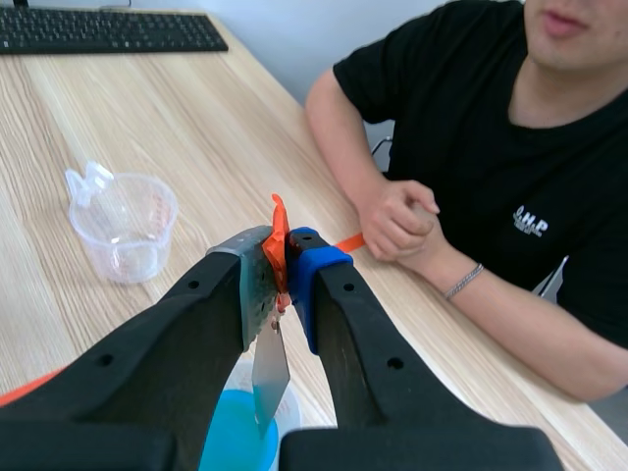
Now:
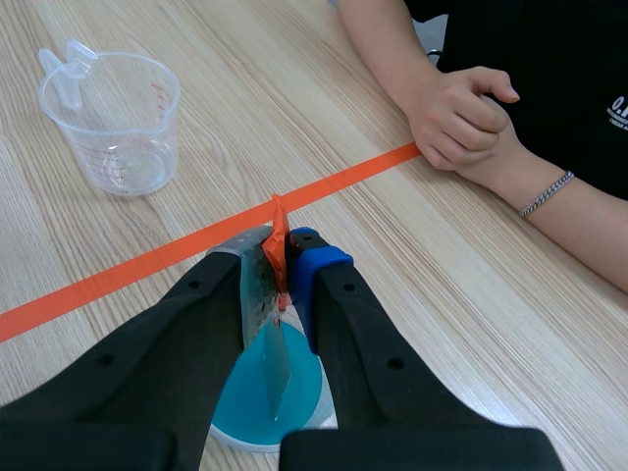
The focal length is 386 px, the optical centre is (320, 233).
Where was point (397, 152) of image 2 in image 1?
[348, 241]
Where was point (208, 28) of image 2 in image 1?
[196, 128]
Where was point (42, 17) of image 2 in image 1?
[57, 118]
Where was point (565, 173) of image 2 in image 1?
[477, 265]
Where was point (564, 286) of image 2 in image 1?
[476, 356]
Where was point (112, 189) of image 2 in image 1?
[114, 277]
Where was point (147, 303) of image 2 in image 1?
hidden
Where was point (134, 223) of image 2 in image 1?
[131, 306]
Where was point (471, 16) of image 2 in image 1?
[411, 131]
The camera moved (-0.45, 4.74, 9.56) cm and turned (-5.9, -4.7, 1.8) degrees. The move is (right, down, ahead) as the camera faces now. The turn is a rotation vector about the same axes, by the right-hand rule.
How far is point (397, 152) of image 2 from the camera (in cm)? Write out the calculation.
Same point in image 1: (348, 241)
Lens distortion: small
Without the rotation = (348, 241) rotated by (5.9, 4.7, -1.8) degrees = (380, 200)
Disparity in y = 200 - 152 = 48 px
Pixels from centre = 200 - 233 = -33 px
Depth = (focal length · move down - pixels from centre · move ahead) / disparity = (386 · 4.74 - (-33) · 9.56) / 48 = (1829.64 - (-315.48)) / 48 = 2145.12 / 48 = 44.7 cm
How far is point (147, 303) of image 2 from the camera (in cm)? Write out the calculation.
Same point in image 1: hidden, so can't triangulate
Depth ≈ 28.5 cm
